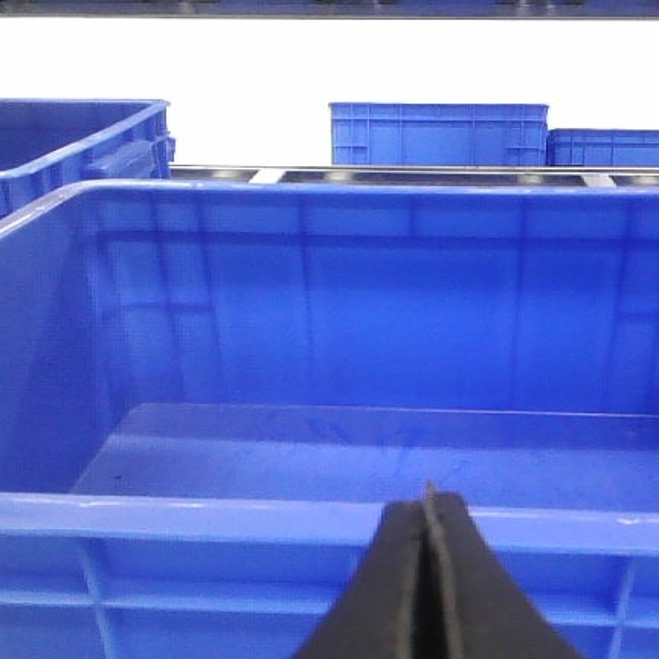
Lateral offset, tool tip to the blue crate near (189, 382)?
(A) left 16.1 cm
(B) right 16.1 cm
A
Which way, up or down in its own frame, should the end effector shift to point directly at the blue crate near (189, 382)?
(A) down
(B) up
A
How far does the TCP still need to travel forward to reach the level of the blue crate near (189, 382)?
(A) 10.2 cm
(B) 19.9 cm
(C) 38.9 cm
C
